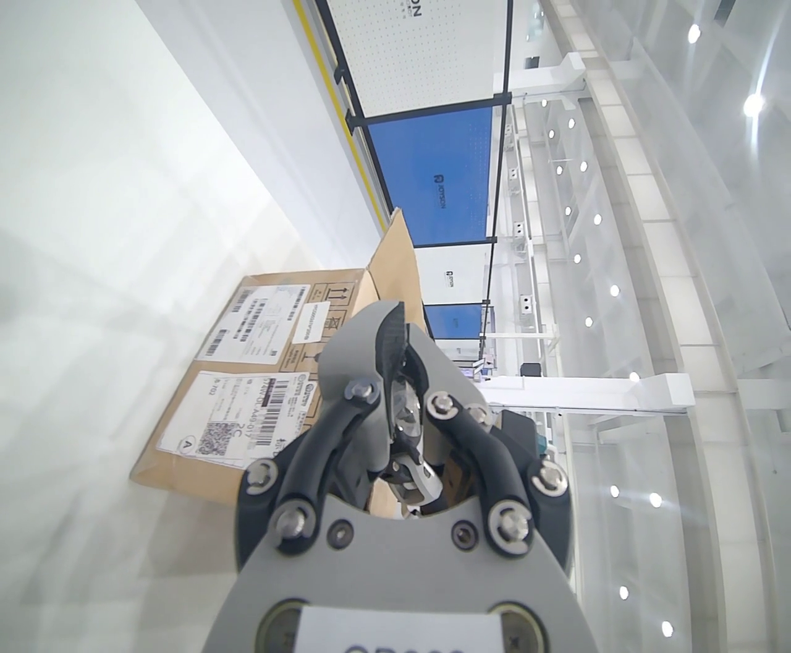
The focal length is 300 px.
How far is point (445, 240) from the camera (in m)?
3.33
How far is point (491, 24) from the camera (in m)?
1.58
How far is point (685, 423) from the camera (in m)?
3.79
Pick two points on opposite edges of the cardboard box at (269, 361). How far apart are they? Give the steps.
Actual size ≈ 39.0 cm
Opposite edges: (139, 482), (408, 234)
Apparent size = √((408 − 139)² + (482 − 234)²) = 366 px
